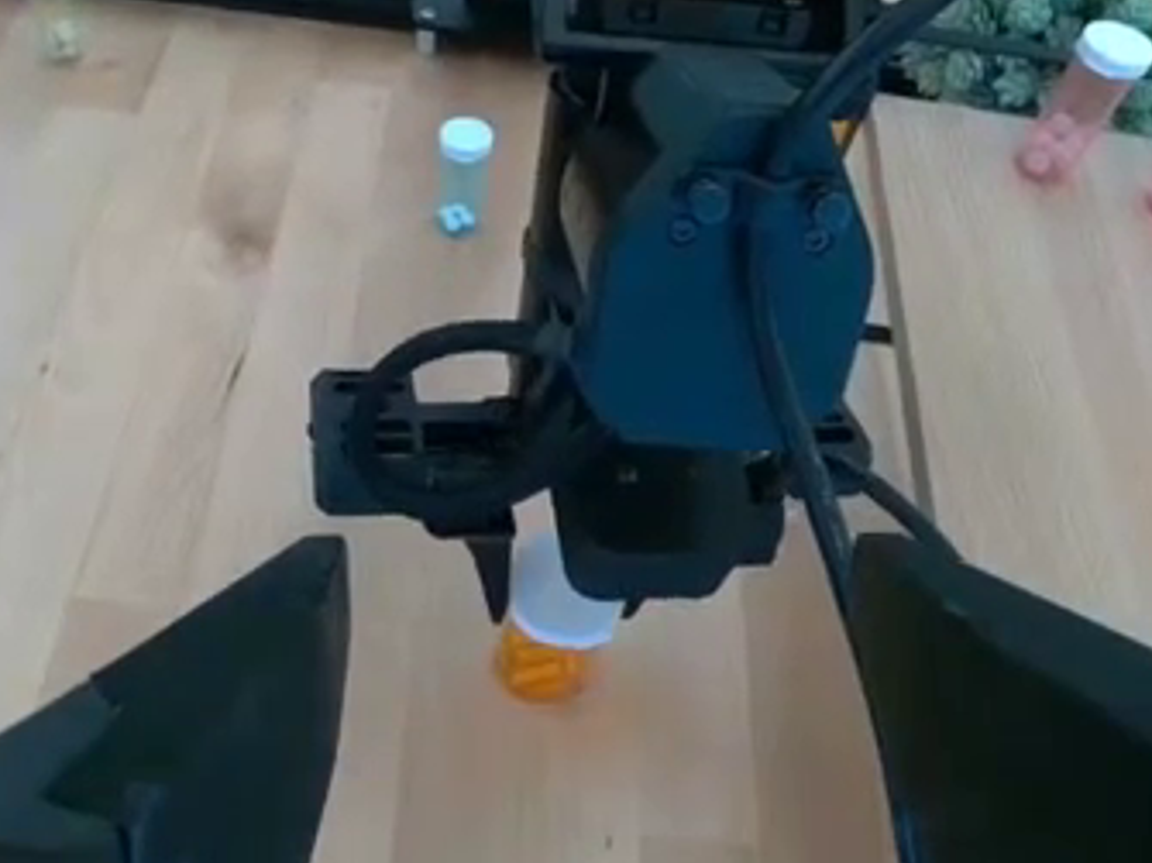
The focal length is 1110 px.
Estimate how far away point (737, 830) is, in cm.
42.1
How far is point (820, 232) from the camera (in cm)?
22.0
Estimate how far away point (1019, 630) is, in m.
0.08
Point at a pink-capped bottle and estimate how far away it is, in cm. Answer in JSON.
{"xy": [1115, 53], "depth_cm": 41.1}
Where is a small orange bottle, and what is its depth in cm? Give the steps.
Pixel: (558, 627)
Opposite edges: (510, 611), (615, 633)
Size in pixels = sqrt((615 - 510)^2 + (633 - 611)^2) = 107 px
Real size ≈ 3.9 cm
Distance = focal length * real size / size in pixels = 1110 * 3.9 / 107 = 40.5 cm
